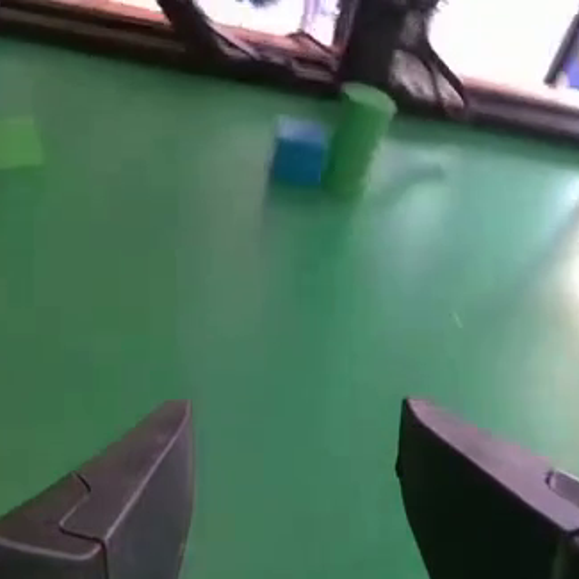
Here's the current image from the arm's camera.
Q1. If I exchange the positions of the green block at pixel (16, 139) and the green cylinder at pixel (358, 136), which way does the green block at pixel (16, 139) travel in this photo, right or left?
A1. right

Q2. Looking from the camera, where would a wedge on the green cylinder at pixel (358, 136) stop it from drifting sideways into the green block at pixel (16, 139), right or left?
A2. left

